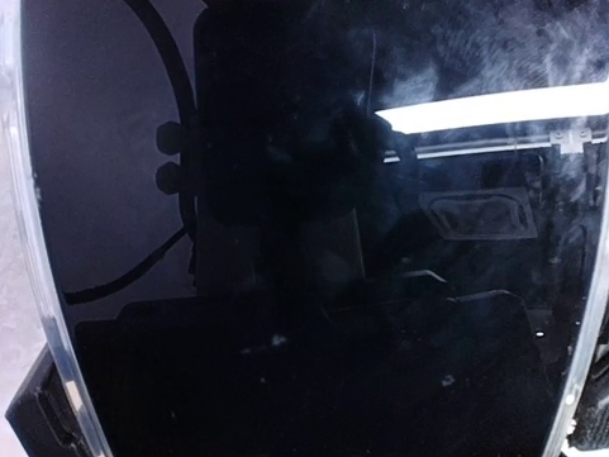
distance from camera to the surface at (174,224)?
A: 4.3 inches
B: 2.1 inches
B: 2.1 inches
Estimate how far from the lens the surface at (572,243) is.
A: 9.8 inches
B: 21.4 inches
C: 4.5 inches
D: 2.1 inches
D: 2.1 inches
how far away is the surface at (169,239) from the camera in this shot
A: 1.4 inches
B: 2.1 inches
C: 3.2 inches
B: 2.1 inches
